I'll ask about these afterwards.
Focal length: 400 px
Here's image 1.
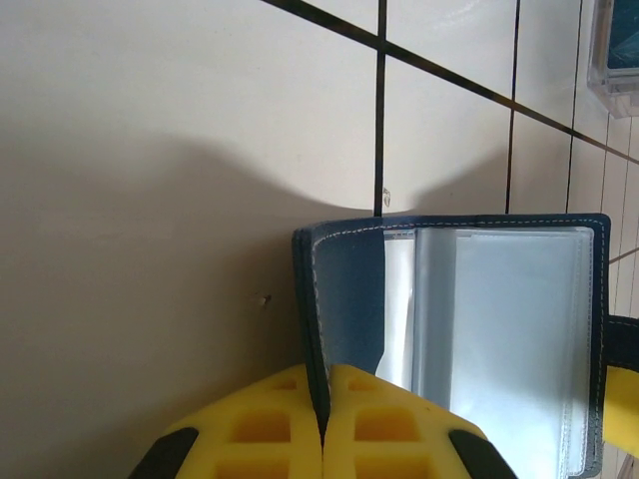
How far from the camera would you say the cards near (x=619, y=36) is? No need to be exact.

Close to 26 centimetres.

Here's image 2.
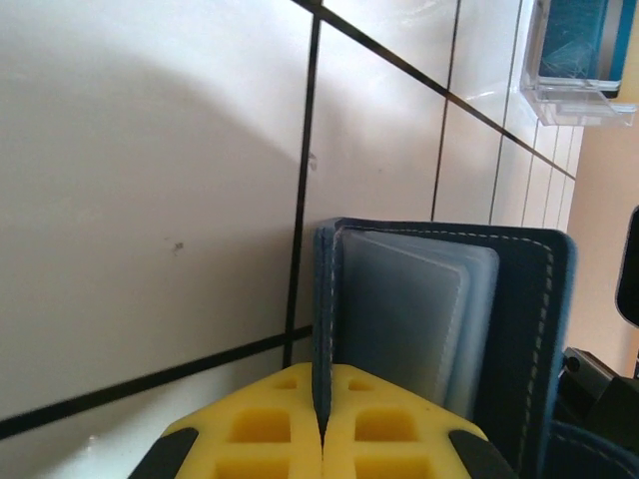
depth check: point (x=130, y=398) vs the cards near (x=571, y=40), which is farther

The cards near (x=571, y=40) is farther.

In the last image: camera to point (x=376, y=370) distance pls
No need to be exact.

11 centimetres from the camera.

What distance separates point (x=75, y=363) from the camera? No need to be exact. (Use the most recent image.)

Its depth is about 8 centimetres.

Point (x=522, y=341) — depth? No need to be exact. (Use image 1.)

Depth: 14 centimetres.

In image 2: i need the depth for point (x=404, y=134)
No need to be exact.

About 17 centimetres.

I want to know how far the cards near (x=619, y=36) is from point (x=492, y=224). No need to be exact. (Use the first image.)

The distance is about 23 centimetres.

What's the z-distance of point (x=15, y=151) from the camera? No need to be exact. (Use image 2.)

I'd estimate 7 centimetres.

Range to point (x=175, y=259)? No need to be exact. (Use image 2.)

The camera is 9 centimetres from point (x=175, y=259).

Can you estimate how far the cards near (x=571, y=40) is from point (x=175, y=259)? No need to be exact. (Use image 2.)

Straight line: 32 centimetres.

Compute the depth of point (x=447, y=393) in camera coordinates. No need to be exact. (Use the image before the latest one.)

Close to 13 centimetres.

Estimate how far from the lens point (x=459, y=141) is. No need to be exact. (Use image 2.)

It's 21 centimetres away.

